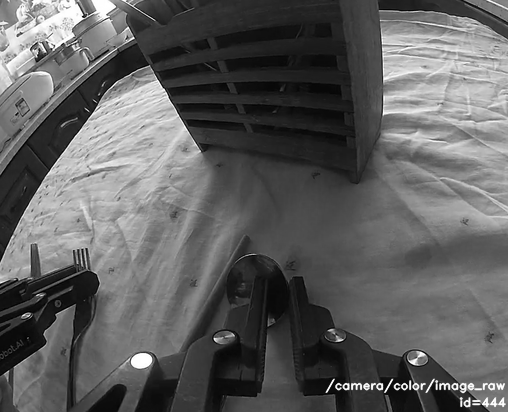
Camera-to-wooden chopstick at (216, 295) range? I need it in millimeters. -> 136 mm
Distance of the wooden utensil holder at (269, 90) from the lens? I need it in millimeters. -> 142 mm
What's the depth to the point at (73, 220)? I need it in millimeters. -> 239 mm
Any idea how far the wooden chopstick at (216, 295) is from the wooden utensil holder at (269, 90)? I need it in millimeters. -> 116 mm
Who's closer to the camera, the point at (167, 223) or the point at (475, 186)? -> The point at (475, 186)
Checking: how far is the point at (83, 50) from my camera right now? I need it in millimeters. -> 1095 mm
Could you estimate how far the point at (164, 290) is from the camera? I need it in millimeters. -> 150 mm
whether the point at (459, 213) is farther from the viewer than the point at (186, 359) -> Yep
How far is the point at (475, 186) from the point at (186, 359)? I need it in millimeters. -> 172 mm
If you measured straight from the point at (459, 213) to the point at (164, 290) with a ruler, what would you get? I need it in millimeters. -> 176 mm
